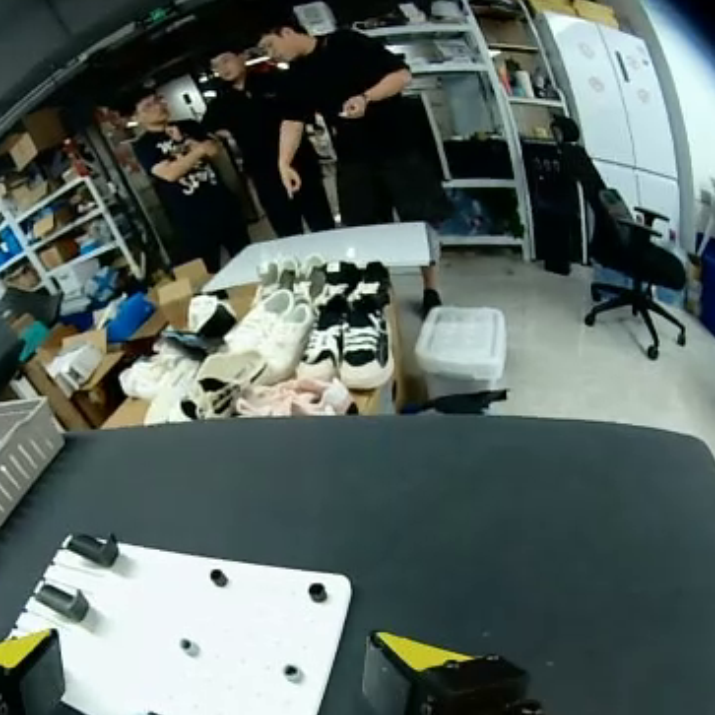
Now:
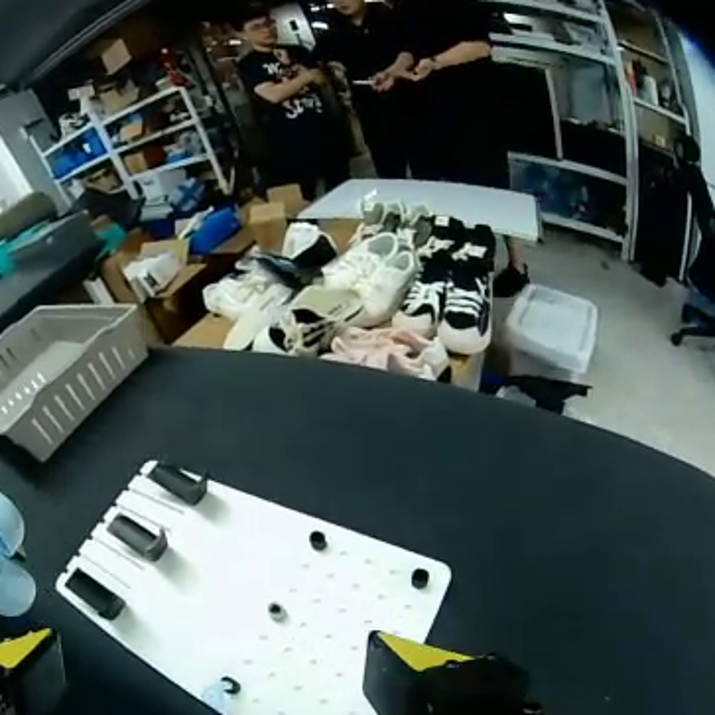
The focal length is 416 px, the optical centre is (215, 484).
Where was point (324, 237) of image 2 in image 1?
[222, 306]
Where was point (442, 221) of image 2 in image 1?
[333, 267]
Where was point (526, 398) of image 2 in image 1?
[445, 417]
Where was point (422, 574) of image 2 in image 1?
[318, 588]
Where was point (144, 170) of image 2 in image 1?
[60, 264]
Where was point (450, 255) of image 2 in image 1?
[345, 298]
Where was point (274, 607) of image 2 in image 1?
[186, 643]
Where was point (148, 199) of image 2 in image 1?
[66, 294]
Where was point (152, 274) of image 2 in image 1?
[74, 368]
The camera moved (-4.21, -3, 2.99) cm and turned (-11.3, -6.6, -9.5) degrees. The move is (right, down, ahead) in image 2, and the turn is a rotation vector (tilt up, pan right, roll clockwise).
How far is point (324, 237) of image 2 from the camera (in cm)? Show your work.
Match in image 1: (222, 306)
Lens distortion: too large to triangulate
Depth by eye ≈ 81.0 cm
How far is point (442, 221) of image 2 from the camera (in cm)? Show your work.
Match in image 1: (333, 267)
Lens distortion: too large to triangulate
Depth by eye ≈ 80.5 cm
